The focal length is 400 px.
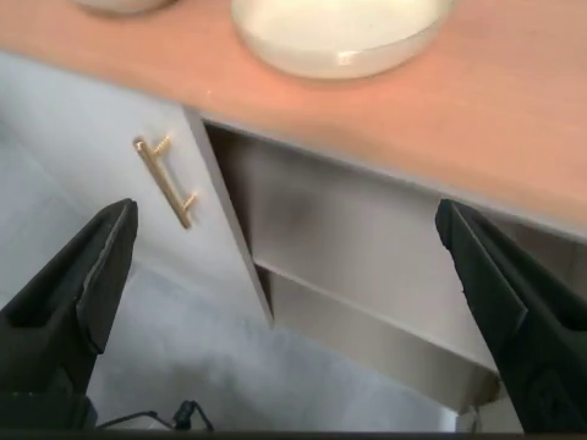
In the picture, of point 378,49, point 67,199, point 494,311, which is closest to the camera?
point 494,311

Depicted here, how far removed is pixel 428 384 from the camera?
720 mm

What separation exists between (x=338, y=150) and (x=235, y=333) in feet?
2.577

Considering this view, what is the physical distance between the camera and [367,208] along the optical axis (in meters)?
0.624

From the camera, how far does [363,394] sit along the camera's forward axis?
0.838 meters

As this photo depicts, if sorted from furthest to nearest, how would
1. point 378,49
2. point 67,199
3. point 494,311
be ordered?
point 67,199, point 378,49, point 494,311

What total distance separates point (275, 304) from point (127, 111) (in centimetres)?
55.7

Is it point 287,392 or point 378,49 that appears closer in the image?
point 378,49

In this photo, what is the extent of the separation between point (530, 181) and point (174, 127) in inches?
9.93

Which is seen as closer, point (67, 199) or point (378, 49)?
point (378, 49)

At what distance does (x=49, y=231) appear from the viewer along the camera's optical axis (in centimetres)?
71.5

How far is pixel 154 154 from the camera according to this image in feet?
1.150

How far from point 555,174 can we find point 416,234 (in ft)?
1.306

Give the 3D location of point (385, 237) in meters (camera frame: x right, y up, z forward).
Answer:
(0.133, -0.026, 0.596)

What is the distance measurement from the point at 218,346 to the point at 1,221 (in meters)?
0.518

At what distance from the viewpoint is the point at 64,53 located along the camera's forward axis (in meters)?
0.272

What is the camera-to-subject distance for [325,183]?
65.2 cm

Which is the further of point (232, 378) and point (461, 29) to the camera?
point (232, 378)

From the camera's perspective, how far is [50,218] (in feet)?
2.310

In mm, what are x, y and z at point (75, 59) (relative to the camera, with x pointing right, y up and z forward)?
(-155, 114, 269)

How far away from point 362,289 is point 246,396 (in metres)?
0.458

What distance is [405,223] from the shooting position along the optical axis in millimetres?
605

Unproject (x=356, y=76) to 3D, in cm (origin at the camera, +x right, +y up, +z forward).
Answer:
(3.6, 8.3, 23.4)
